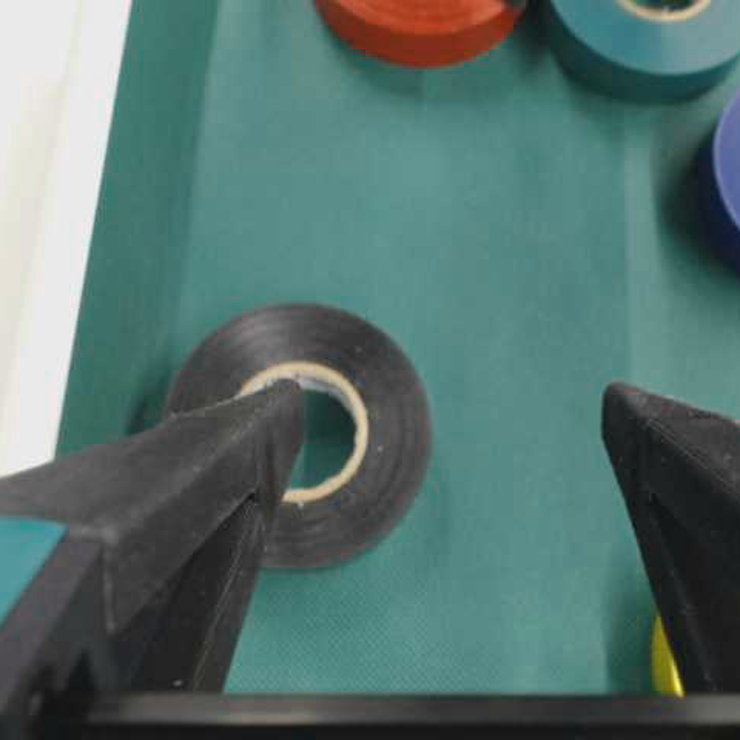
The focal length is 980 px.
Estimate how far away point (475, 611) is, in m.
0.256
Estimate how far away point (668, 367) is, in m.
0.278
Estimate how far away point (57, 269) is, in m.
0.230
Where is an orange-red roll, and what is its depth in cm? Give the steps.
Position in the image: (403, 31)
Opposite edges: (338, 33), (507, 33)
Apparent size = 507 - 338 = 169 px
Real size: about 5.2 cm
Depth = focal length * real size / apparent size = 980 * 5.2 / 169 = 30.2 cm
